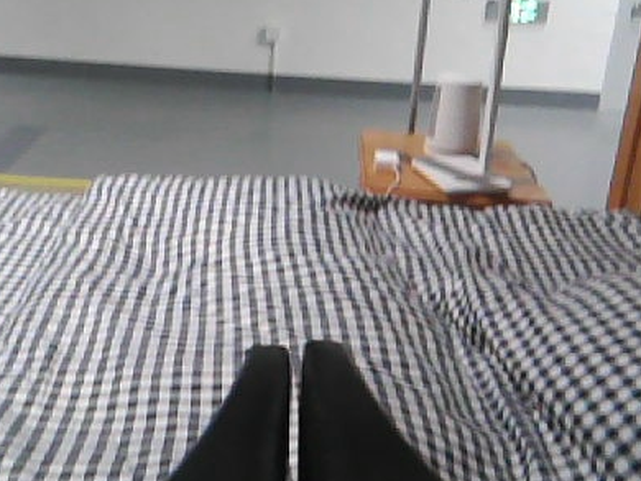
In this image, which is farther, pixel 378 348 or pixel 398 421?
pixel 378 348

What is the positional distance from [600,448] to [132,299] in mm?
570

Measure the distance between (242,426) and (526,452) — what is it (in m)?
0.809

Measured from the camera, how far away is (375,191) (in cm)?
171.3

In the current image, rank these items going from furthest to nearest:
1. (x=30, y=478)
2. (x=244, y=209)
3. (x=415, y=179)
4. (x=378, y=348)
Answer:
(x=415, y=179)
(x=244, y=209)
(x=378, y=348)
(x=30, y=478)

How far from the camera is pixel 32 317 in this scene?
38.14 inches

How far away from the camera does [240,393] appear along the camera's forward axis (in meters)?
0.096

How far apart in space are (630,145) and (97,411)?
3.805ft

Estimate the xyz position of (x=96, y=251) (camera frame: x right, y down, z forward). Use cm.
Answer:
(-32.7, 1.7, 118.0)

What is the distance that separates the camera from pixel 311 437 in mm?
97

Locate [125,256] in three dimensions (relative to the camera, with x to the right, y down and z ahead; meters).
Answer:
(-0.284, 0.024, 1.179)

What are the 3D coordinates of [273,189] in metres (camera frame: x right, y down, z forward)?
(-0.081, -0.089, 1.411)

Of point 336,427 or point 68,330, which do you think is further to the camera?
point 68,330

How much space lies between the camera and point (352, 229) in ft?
4.189

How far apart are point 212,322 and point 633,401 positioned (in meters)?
0.462

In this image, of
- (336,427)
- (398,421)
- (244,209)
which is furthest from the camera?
(244,209)

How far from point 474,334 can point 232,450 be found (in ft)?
3.262

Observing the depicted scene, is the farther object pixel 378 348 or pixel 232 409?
pixel 378 348

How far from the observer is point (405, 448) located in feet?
0.289

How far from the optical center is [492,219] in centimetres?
147.9

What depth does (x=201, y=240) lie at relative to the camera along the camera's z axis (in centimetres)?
122.2

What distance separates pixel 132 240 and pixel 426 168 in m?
0.812

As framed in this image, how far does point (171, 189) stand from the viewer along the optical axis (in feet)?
4.646
